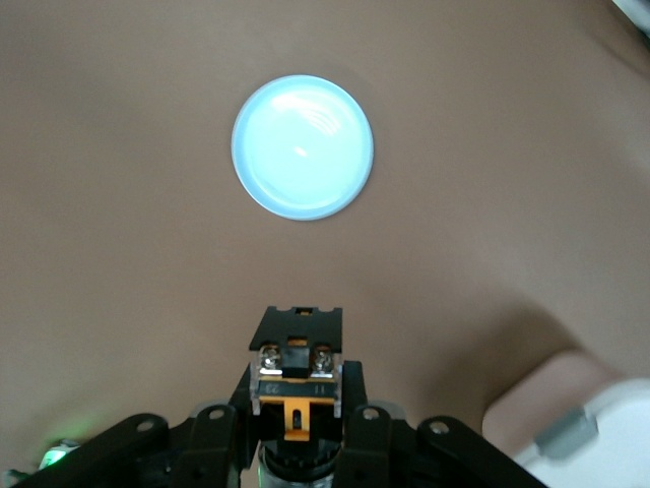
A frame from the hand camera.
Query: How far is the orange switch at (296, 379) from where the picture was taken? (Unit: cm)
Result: About 12.1 centimeters.
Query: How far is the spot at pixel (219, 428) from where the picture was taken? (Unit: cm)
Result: About 10.9 centimeters.
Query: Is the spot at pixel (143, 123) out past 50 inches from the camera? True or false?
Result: False.
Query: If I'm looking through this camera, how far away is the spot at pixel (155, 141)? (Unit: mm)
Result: About 556 millimeters.
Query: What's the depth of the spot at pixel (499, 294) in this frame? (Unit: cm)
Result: About 56.2 centimeters.
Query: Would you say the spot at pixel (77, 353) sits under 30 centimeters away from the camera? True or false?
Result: False.
